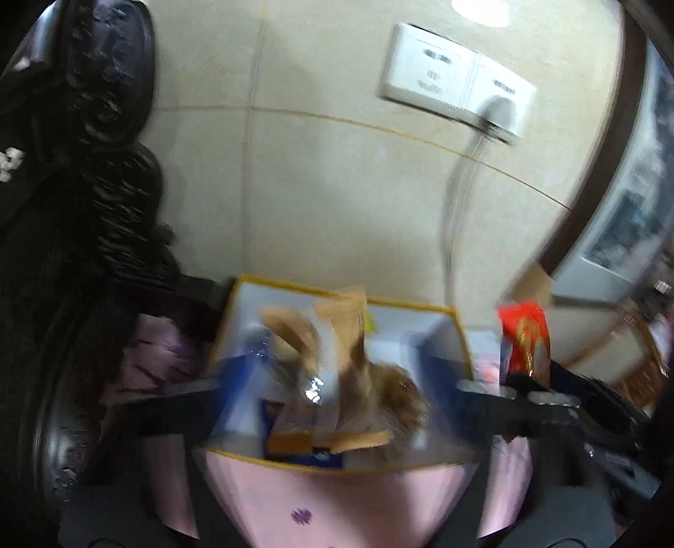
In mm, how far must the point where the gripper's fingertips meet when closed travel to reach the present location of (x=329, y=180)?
204

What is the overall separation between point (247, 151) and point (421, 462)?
47.3 centimetres

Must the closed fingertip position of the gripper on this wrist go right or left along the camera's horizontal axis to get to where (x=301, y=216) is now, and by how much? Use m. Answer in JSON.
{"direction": "left", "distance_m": 0.043}

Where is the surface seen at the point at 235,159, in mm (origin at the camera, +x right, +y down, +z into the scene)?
(-115, -124, 261)

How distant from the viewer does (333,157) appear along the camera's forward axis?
10.40 inches

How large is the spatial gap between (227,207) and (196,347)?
22.8 cm

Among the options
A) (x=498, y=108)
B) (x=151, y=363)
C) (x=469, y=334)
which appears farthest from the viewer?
(x=469, y=334)

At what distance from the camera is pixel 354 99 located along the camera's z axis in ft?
0.721

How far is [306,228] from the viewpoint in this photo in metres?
0.330

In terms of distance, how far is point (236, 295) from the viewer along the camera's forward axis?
312 mm

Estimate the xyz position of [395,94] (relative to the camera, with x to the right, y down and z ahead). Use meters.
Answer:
(0.059, -0.173, 0.211)

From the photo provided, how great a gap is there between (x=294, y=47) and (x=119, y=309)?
0.401 metres

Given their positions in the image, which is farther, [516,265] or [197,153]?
[516,265]

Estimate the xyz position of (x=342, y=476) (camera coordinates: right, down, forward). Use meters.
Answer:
(0.009, 0.282, 0.265)

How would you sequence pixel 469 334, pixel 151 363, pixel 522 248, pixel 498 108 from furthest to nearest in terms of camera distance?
pixel 469 334
pixel 522 248
pixel 151 363
pixel 498 108

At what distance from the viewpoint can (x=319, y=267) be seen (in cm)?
37.7

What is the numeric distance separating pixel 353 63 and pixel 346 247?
0.763ft

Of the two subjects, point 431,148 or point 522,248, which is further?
point 522,248

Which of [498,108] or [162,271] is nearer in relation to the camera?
[498,108]

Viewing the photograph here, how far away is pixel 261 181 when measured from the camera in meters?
0.283

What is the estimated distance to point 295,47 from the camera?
7.04 inches

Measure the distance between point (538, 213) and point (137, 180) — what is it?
515 millimetres

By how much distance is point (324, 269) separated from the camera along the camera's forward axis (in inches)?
14.97

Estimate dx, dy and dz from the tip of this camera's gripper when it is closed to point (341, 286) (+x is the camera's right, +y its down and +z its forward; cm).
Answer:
(0.7, -0.6, 27.4)

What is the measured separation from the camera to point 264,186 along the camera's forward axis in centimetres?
28.7

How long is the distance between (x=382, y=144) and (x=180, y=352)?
40.9 cm

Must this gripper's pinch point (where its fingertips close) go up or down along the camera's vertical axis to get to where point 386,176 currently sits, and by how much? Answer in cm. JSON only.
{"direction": "up", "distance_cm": 13.9}
